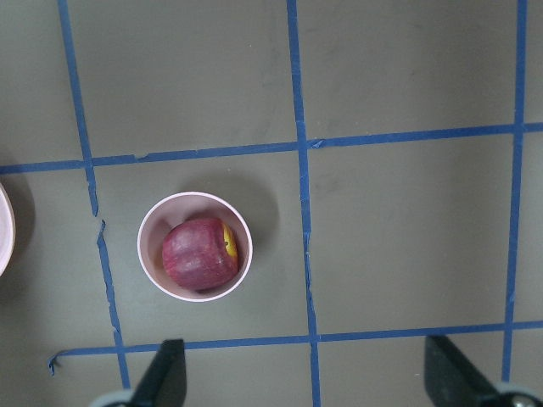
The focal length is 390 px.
lateral delta fingertips to the apple at pixel (x=198, y=248)
Answer:
left 9.0 cm
Left or right: where is the bowl at pixel (x=181, y=207) relative to the jaws?
Answer:
left
How far does the hand need to go straight ahead to be even with the apple at pixel (x=198, y=248)?
Answer:
24.1 cm
After going 10 cm forward, am I still short of the bowl at pixel (x=181, y=207)? (Y/N)
Answer:
Y
